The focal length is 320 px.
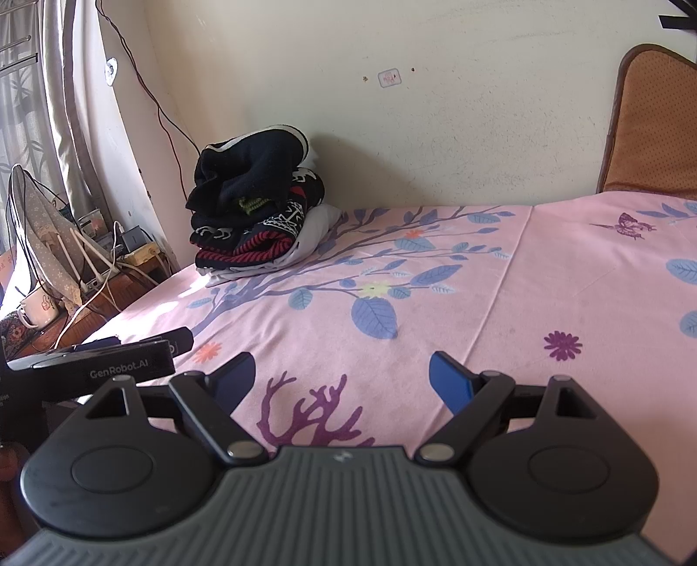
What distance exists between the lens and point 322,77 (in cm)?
44.7

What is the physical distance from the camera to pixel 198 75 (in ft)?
1.869

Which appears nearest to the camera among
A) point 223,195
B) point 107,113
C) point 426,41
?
point 426,41

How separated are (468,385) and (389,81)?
0.438 m

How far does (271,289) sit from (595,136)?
1.451 feet

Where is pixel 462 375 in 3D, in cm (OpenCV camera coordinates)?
(4.2, 3.2, 9.9)

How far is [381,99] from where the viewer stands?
1.378ft

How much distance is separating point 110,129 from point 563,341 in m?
0.900

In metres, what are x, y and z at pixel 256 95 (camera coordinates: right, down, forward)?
(-0.153, -0.345, 0.531)

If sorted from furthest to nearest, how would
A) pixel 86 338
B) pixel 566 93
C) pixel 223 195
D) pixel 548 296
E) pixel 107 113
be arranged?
pixel 107 113 > pixel 86 338 > pixel 223 195 > pixel 566 93 > pixel 548 296

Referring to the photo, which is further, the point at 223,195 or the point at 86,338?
the point at 86,338

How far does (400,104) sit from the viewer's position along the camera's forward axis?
1.343ft

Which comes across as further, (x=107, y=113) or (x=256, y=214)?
(x=107, y=113)

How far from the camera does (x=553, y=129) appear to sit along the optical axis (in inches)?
11.96

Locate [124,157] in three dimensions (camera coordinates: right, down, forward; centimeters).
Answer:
(-50.8, -28.7, 61.0)

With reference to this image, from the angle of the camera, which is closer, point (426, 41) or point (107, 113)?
point (426, 41)

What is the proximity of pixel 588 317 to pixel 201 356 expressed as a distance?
31.8 cm

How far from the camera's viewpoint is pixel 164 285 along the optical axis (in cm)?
53.6

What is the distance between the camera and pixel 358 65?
0.406 m

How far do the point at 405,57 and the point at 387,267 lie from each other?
0.975 feet

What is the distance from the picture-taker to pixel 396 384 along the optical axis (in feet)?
0.569

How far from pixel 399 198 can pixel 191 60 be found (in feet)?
1.856

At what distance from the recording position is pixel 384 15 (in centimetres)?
33.8
